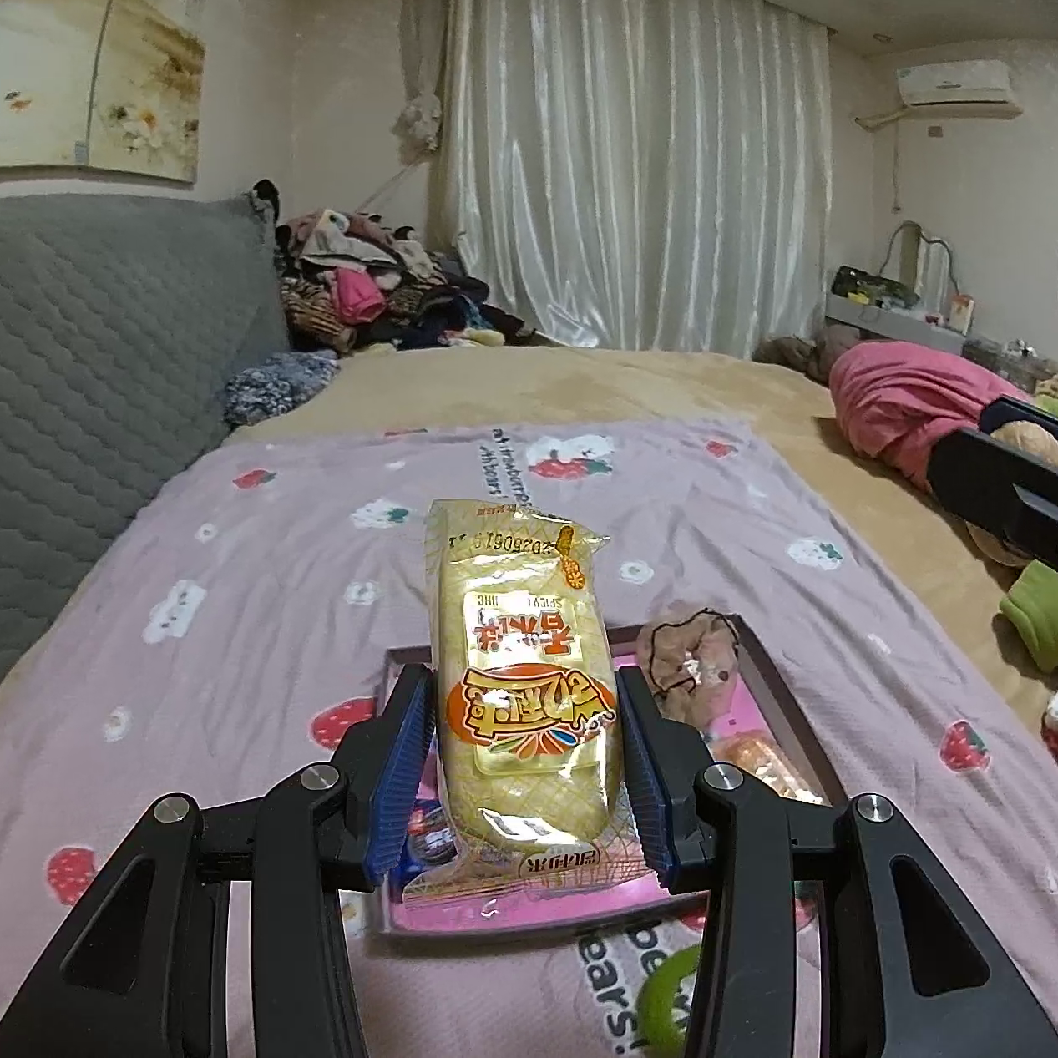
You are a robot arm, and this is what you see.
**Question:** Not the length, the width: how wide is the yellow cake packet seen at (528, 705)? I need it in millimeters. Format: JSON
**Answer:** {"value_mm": 39}

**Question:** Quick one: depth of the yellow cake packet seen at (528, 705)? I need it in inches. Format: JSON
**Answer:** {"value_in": 4.0}

